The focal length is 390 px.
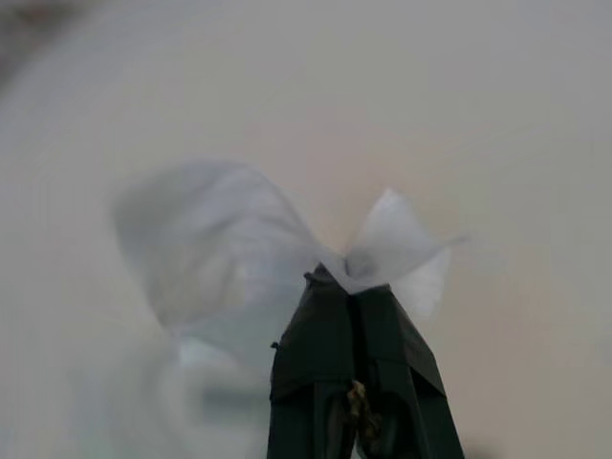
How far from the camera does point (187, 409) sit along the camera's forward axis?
0.446ft

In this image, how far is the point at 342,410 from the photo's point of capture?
0.206 ft

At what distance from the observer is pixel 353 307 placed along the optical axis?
0.08m

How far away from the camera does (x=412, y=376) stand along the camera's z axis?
0.07 metres

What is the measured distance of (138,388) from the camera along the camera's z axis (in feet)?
0.50

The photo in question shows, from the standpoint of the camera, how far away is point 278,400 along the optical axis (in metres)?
0.07

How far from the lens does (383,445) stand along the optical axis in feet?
0.20

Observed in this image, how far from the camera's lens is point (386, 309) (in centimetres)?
7.6
